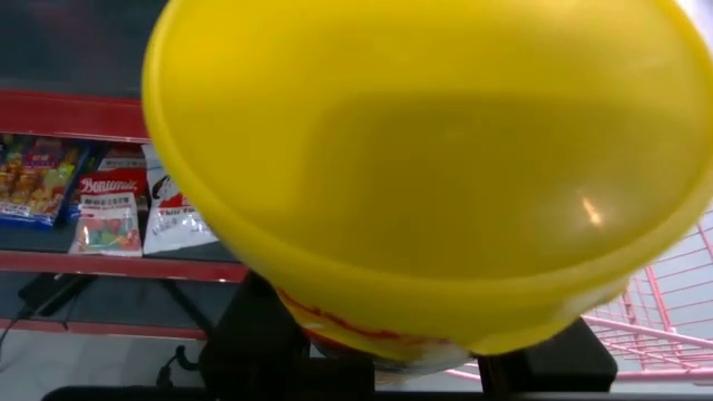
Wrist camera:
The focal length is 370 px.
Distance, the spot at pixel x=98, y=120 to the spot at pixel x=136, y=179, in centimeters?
42.3
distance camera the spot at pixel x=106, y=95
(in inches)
12.4
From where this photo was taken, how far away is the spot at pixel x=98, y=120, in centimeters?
32.4
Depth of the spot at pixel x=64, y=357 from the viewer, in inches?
40.1
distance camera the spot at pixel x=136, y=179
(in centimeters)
70.0
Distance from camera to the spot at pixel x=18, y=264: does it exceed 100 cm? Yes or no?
no
